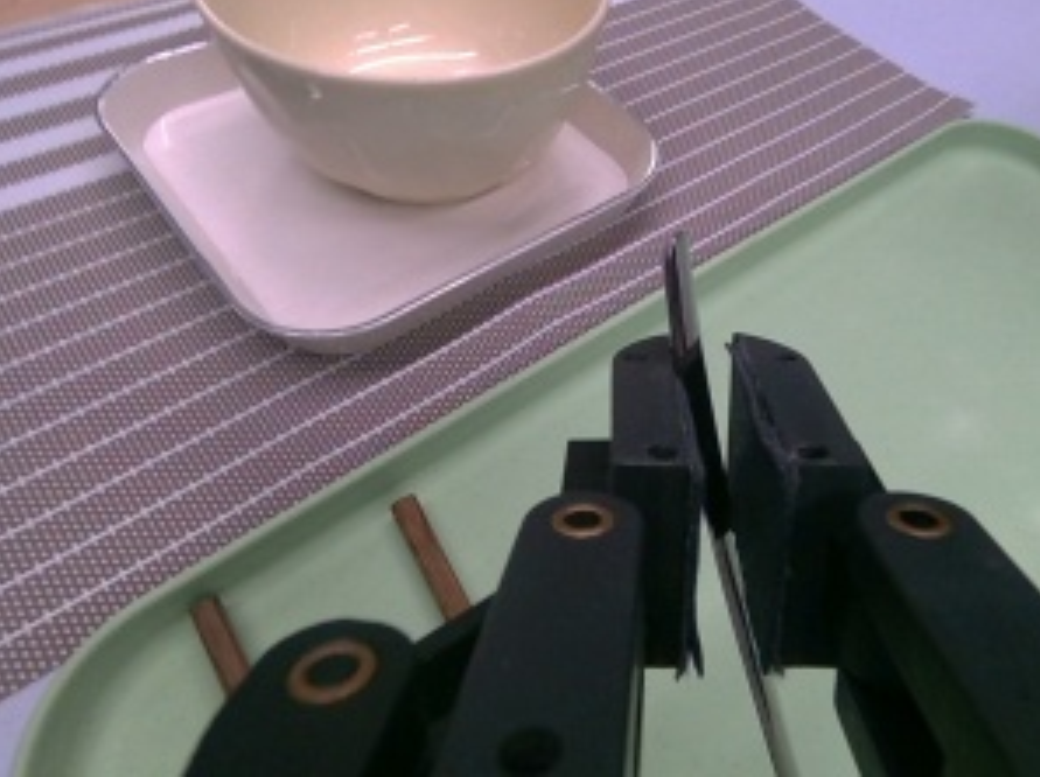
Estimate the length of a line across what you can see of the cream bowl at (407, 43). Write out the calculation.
True size ≈ 9.5 cm
Edge pixels: (236, 70), (586, 70)
Size in pixels = 586 − 236 = 350 px
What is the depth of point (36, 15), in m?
0.335
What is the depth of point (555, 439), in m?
0.210
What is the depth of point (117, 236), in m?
0.238
